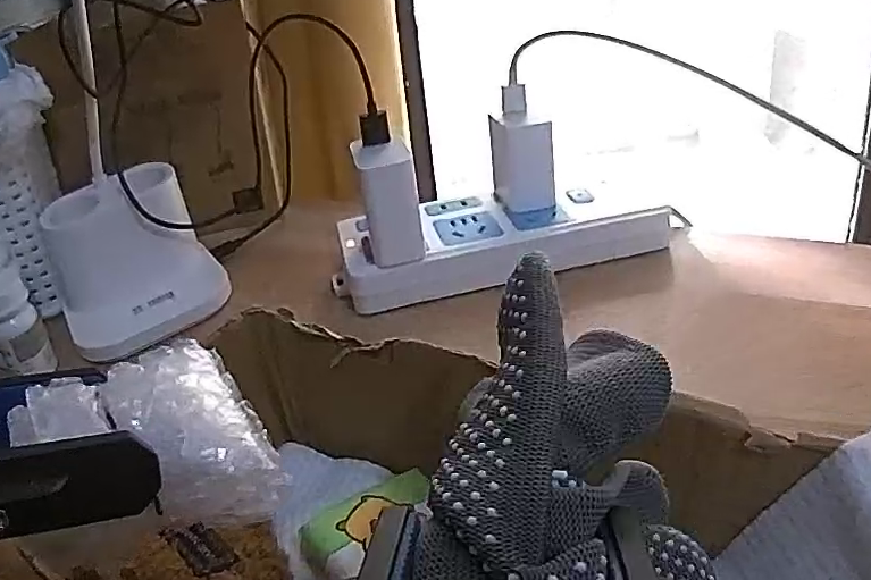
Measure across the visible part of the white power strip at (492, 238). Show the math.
Real size ≈ 18.6 cm
Endpoints: (339, 270), (661, 205)
Size in the image = sqrt((661 - 339)^2 + (270 - 205)^2) = 328 px
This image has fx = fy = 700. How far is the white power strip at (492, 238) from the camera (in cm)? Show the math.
Distance from the camera = focal length * real size / size in the image = 700 * 18.6 / 328 = 39.7 cm
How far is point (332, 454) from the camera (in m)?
0.271
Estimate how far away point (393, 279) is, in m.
0.365
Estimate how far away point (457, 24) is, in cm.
158.6
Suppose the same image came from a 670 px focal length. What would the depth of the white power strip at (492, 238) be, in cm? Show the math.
Distance from the camera = focal length * real size / size in the image = 670 * 18.6 / 328 = 38.0 cm
